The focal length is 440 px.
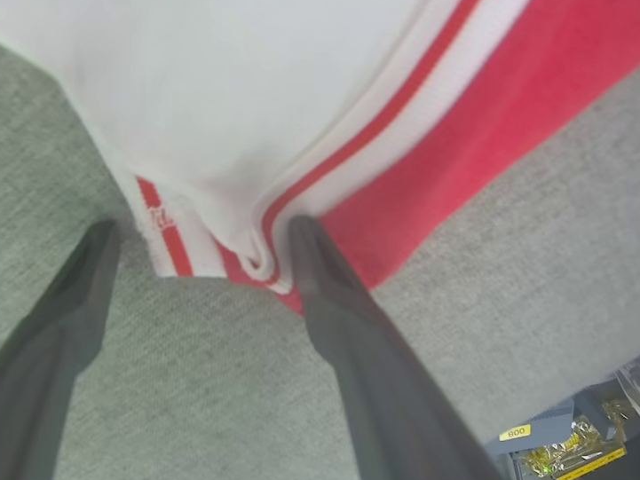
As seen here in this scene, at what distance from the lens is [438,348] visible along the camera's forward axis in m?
0.14

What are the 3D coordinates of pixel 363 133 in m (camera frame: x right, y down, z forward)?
(0.009, -0.023, 0.096)

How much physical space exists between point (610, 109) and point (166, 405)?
0.442 ft

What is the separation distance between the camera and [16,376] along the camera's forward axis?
0.195ft

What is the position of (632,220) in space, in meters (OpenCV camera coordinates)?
(0.080, -0.006, 0.129)

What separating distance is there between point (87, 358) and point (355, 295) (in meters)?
0.05

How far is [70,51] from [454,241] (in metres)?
0.10

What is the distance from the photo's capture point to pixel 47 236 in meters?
0.09

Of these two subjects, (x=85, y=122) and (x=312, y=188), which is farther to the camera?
(x=312, y=188)

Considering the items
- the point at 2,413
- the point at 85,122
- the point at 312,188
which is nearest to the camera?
the point at 2,413

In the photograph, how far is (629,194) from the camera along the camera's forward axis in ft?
0.41

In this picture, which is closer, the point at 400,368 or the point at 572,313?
the point at 400,368

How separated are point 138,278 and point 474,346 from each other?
3.91 inches

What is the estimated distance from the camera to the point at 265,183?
0.321ft

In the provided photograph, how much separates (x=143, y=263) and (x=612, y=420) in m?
0.66

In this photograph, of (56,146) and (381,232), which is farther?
(381,232)

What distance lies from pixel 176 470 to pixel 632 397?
0.53m

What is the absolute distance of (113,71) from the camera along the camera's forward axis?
0.08 meters

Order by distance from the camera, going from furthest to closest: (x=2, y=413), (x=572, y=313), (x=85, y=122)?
1. (x=572, y=313)
2. (x=85, y=122)
3. (x=2, y=413)

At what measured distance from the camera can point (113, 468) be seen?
0.14 meters

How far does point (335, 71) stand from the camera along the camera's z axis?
88 millimetres

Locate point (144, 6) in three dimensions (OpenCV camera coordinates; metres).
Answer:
(-0.032, -0.043, 0.073)

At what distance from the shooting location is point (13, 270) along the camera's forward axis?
93mm
